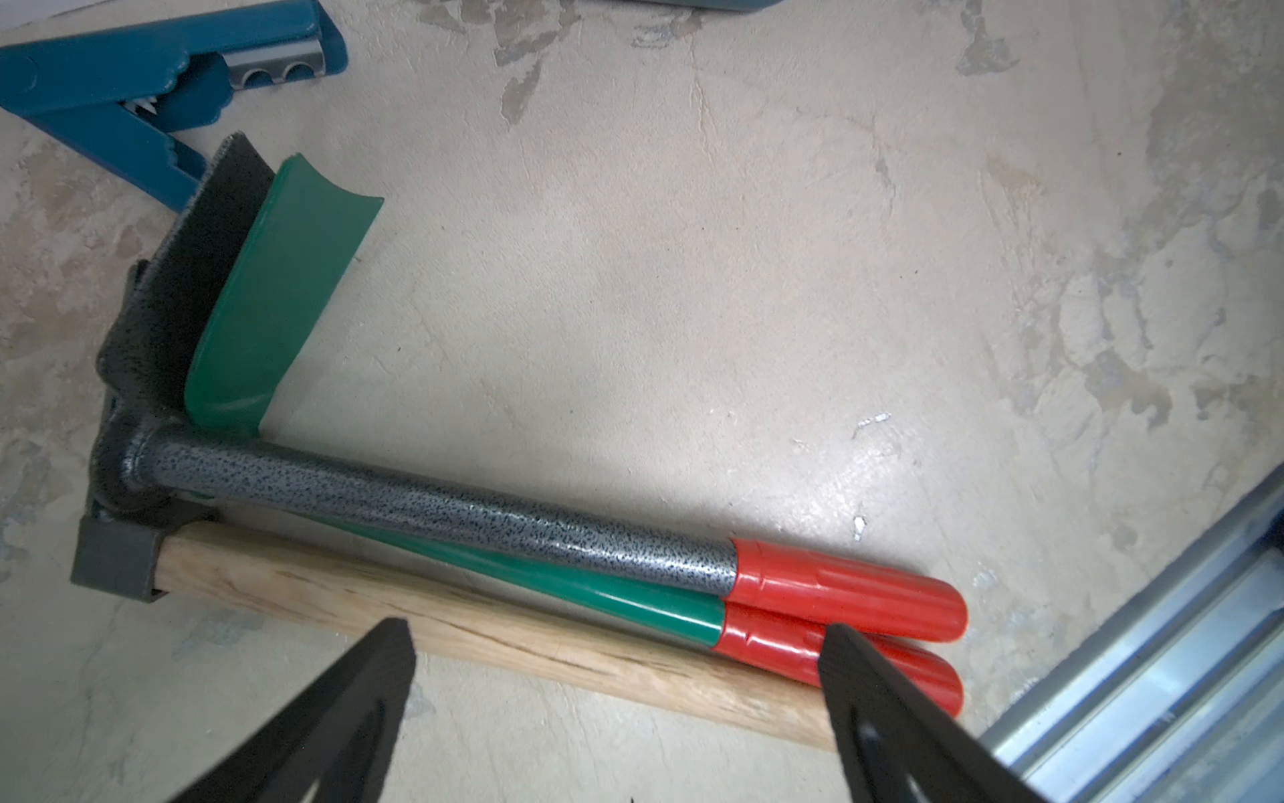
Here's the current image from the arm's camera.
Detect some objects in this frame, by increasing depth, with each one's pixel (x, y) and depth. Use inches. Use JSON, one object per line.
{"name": "green metal hand trowel", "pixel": [303, 239], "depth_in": 7.1}
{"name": "blue stapler", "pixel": [116, 98], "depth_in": 7.5}

